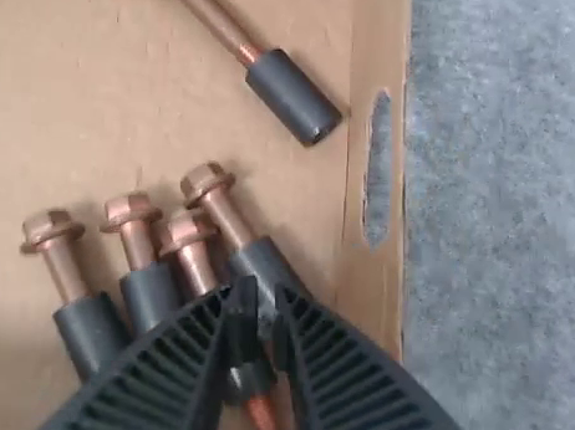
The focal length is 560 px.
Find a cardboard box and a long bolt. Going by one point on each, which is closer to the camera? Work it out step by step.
Cardboard box: at (54, 83), depth ≈ 20.1 cm
Long bolt: at (50, 231), depth ≈ 17.3 cm
Comparison: 17.3 < 20.1
Closer: long bolt
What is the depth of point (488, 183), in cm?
20.9
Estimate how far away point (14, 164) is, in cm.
19.3
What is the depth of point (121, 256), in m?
0.190
